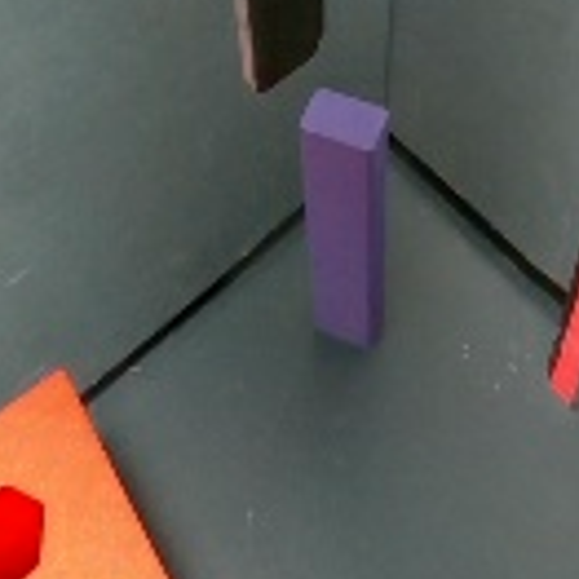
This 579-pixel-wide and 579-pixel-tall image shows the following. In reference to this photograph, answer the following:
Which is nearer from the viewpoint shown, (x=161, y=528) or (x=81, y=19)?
(x=161, y=528)

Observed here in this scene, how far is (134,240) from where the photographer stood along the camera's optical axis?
1.156 feet

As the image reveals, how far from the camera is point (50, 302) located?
0.336 metres

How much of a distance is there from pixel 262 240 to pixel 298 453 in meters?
0.106

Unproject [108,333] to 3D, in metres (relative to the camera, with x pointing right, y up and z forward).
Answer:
(-0.087, -0.016, 0.347)

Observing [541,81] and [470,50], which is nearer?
[541,81]

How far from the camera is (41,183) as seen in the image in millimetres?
335

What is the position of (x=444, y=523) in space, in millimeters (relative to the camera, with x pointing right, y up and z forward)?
(69, -78, 300)

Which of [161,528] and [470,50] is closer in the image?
[161,528]

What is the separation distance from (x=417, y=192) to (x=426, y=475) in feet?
0.458

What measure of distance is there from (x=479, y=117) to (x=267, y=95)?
0.116 meters

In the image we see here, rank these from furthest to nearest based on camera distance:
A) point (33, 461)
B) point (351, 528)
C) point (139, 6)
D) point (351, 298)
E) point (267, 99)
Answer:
point (267, 99) > point (139, 6) > point (351, 298) > point (351, 528) > point (33, 461)

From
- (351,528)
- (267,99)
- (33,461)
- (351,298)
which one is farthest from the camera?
(267,99)

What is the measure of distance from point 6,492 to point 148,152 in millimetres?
140

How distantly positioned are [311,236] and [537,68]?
146 millimetres

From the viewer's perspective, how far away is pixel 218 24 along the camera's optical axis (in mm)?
369

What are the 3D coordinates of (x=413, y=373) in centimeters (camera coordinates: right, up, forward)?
(6.2, -3.1, 34.0)

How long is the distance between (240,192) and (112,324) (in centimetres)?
8.4

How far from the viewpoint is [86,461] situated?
0.902ft

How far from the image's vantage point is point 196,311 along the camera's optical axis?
37.2 cm

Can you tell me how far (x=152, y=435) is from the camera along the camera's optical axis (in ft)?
1.106

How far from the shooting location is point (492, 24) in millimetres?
375

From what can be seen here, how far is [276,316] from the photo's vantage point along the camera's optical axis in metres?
0.366
